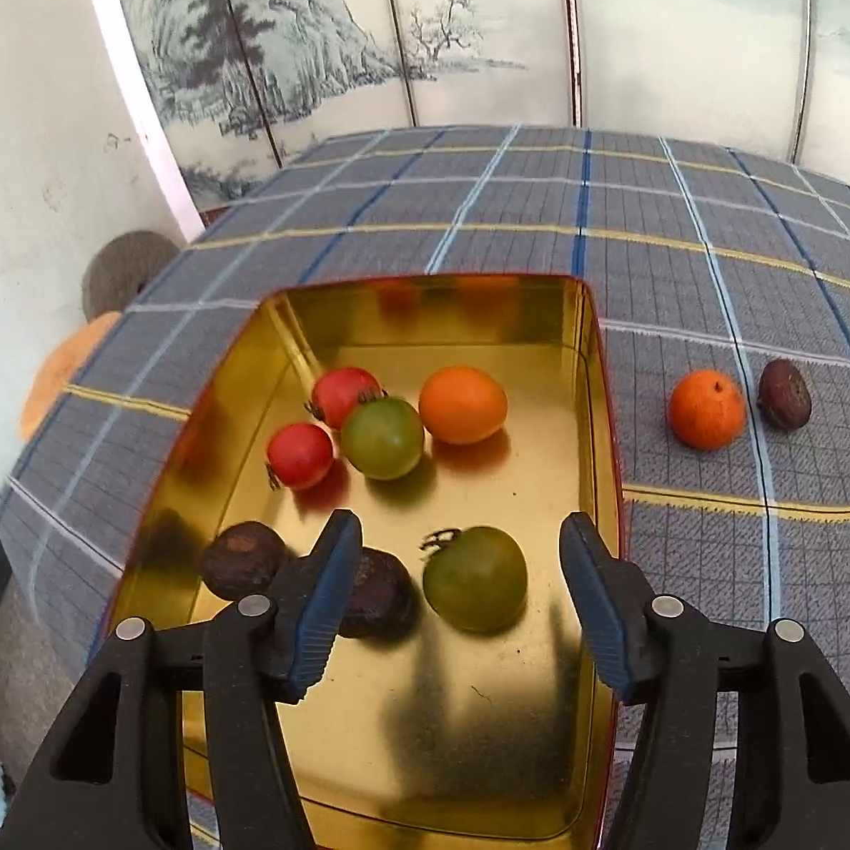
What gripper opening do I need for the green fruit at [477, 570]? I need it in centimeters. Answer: It's about 3.6 cm across.
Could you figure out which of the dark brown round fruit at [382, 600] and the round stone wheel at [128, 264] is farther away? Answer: The round stone wheel is further away.
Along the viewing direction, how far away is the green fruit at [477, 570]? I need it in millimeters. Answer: Looks like 137 mm.
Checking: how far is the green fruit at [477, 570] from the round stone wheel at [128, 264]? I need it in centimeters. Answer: Best guess: 164.9 cm.
